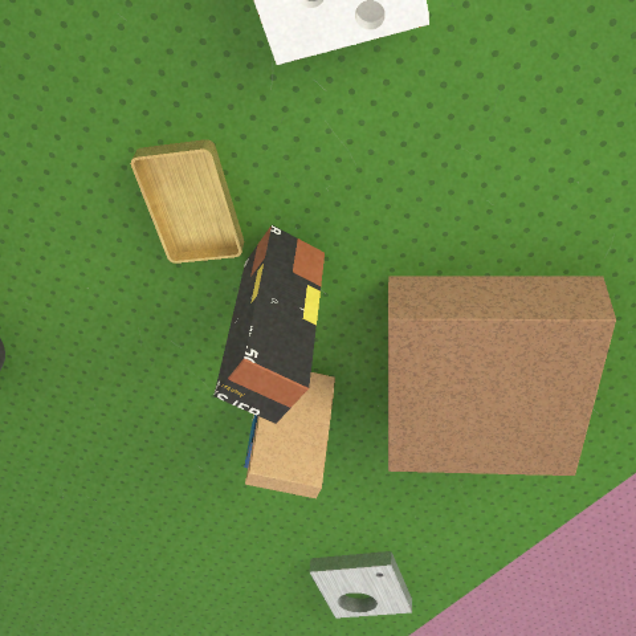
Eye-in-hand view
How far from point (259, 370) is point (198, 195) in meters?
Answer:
0.134
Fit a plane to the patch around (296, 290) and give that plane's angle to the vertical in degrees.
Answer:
0
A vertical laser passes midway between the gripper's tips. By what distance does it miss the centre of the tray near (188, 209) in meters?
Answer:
0.228
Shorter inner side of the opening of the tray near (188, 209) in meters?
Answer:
0.047
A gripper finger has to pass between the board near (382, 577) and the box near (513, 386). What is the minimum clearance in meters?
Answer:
0.185
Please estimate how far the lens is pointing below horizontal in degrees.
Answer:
47
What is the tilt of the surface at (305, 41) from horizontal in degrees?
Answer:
0
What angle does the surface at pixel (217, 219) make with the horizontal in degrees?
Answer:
0
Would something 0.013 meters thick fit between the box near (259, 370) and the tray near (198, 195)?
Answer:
nope
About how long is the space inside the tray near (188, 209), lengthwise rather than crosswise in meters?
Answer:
0.076
